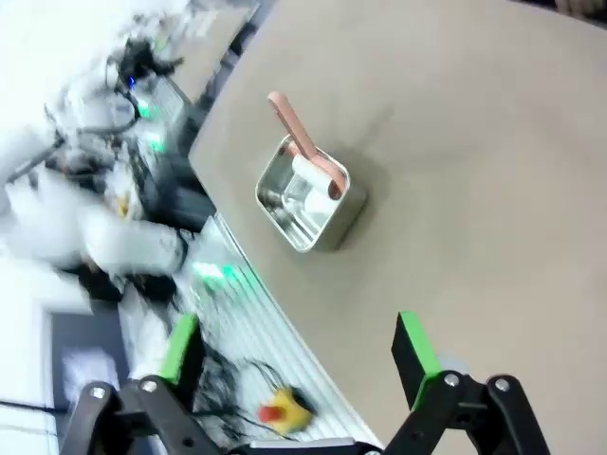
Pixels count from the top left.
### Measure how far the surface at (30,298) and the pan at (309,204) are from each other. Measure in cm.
About 217.0 cm

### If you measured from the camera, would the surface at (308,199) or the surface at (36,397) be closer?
The surface at (308,199)

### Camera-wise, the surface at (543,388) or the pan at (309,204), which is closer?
The surface at (543,388)

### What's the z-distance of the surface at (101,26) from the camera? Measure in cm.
About 319.2 cm

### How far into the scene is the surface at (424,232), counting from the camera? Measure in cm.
About 39.4 cm

